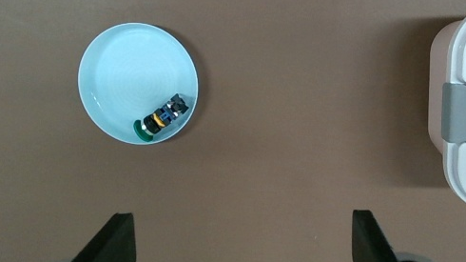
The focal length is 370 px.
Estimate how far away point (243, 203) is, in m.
0.58
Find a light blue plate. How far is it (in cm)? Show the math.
Location: (134, 67)
Endpoints: (137, 23), (137, 144)
Size in the image = 144 - 23 = 121 px
Actual size ≈ 18.2 cm
Depth = focal length * actual size / size in the image = 370 * 18.2 / 121 = 55.7 cm
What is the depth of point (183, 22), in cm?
54.6
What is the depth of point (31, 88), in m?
0.58
